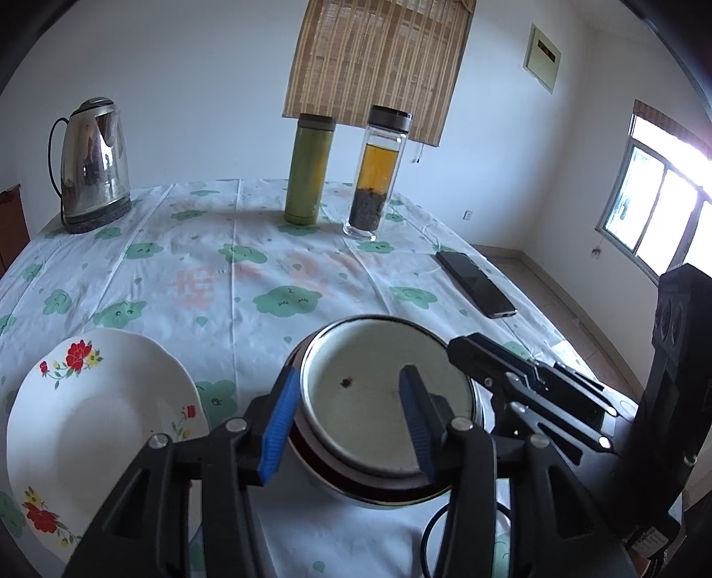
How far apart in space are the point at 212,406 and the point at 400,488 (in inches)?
5.63

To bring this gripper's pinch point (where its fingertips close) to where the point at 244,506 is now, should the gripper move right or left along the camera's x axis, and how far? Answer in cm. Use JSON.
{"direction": "left", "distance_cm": 2.4}

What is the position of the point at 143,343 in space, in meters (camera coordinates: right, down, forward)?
(-0.145, 0.028, 0.151)

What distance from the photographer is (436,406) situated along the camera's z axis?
8.8 cm

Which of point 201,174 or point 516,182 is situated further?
point 516,182

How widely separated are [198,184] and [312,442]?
0.624 m

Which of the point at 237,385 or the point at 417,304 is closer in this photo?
the point at 237,385

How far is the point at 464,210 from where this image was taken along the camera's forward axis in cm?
222.6

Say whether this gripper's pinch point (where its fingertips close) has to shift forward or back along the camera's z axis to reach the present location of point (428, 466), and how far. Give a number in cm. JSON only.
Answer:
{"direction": "back", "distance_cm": 6.1}

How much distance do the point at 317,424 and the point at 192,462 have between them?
6.7cm

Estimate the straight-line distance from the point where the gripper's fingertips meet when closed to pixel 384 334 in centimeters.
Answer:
5.6

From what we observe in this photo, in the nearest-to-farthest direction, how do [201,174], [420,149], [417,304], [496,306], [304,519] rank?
[304,519] → [417,304] → [496,306] → [201,174] → [420,149]

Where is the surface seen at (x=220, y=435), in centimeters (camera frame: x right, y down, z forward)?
(-3.9, 3.9, 6.9)

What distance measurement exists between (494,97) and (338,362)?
253.0 centimetres

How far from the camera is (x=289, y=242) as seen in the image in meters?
0.377

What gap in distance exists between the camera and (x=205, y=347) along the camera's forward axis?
0.697 ft

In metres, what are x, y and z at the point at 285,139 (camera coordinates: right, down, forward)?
(-0.388, -1.014, 1.420)

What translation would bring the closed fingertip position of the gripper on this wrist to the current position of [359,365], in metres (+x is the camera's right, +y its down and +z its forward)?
(0.007, 0.003, 0.036)

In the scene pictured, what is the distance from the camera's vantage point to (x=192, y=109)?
107.2cm

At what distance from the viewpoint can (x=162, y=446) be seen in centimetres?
6.0

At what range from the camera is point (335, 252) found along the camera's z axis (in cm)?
38.1

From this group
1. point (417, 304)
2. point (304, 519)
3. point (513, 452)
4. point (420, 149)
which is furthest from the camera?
point (420, 149)

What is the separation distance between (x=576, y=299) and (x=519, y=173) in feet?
4.952

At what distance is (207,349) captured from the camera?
21.1cm

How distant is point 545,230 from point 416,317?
3.274 meters

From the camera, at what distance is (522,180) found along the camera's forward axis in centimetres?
216.3

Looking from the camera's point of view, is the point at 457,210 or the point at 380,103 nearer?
the point at 380,103
